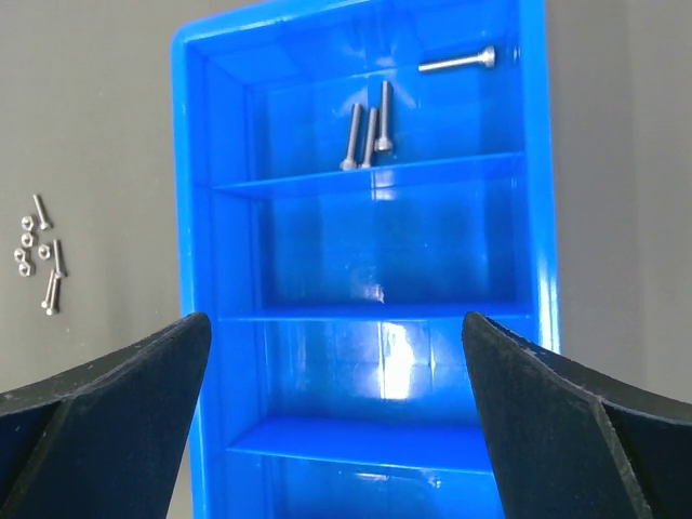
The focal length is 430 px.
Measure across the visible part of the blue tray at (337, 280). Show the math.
Physical size: about 19.7 cm
Opposite edges: (181, 267), (555, 252)
Size in pixels = sqrt((555 - 181)^2 + (267 - 252)^2) = 374 px
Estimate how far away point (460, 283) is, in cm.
27.7
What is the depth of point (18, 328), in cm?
40.0
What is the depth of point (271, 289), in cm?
31.6
